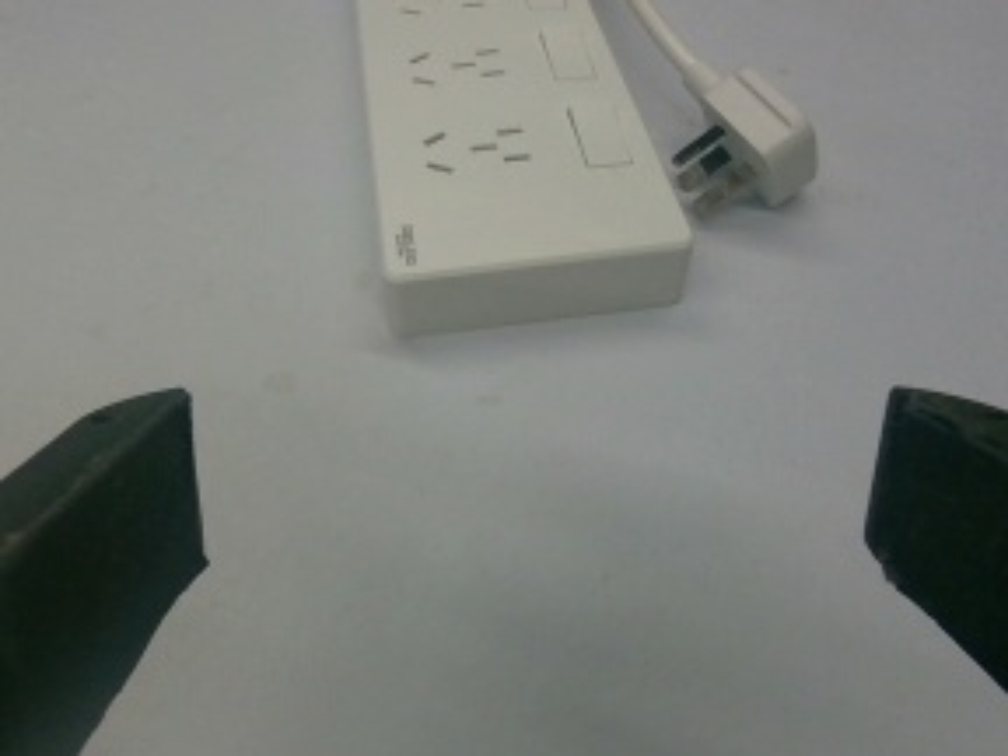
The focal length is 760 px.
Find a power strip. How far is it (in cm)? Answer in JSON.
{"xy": [530, 218], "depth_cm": 21.4}
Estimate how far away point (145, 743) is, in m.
0.159
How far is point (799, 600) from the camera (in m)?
0.173
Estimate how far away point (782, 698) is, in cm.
16.1
